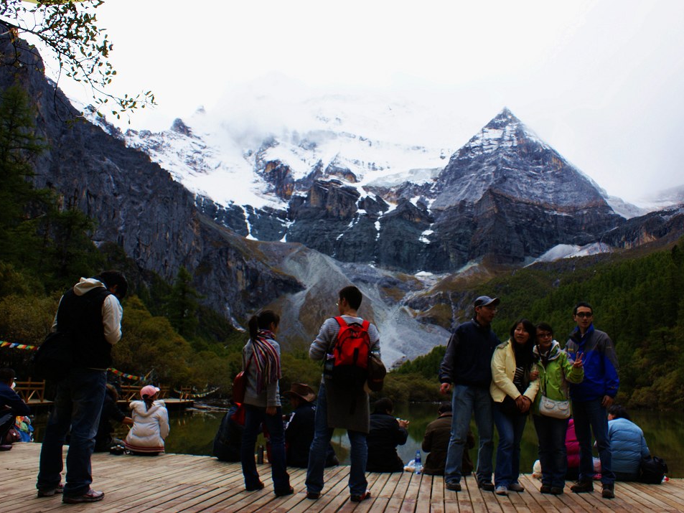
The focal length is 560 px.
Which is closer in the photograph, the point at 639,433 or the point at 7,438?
the point at 639,433

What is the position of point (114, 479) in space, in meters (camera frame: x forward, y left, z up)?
(6.21, 2.53, -2.48)

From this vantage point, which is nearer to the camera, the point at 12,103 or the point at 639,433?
the point at 639,433

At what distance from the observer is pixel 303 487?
19.9 ft

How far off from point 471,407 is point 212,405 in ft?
131

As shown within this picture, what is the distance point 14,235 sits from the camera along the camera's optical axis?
32706mm

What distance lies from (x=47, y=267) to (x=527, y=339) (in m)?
39.8

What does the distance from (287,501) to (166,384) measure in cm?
3730

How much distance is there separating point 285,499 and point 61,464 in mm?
2121

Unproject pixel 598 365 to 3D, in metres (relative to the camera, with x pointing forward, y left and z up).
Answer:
(6.18, -2.85, -1.22)

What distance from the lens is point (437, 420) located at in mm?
7906

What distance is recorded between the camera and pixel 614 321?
6014 centimetres

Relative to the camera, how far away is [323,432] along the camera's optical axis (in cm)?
549

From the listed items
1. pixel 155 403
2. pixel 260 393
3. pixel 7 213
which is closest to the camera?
pixel 260 393

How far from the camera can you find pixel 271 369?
574 centimetres

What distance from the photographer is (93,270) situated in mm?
44460

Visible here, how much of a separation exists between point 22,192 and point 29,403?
16.6m

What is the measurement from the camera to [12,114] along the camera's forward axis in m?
33.4

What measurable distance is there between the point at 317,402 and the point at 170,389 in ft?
127

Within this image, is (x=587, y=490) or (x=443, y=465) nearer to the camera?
(x=587, y=490)

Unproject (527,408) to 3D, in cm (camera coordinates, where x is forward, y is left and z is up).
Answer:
(595, -199, -163)

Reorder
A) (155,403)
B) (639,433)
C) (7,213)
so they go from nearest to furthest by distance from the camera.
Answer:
(639,433) → (155,403) → (7,213)

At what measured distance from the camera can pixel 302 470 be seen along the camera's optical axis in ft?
24.4
